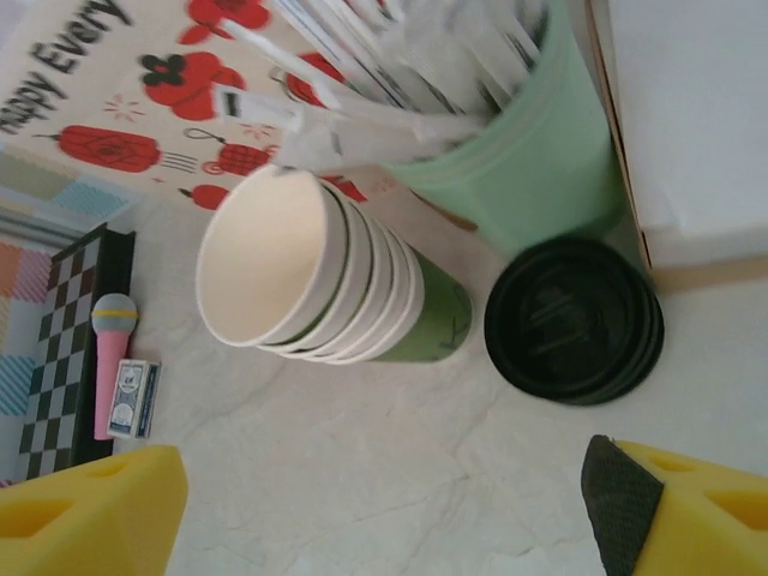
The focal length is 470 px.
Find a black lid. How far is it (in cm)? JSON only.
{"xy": [574, 323], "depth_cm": 27.3}
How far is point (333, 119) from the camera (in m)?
0.153
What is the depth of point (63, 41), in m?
0.231
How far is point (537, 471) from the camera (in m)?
0.289
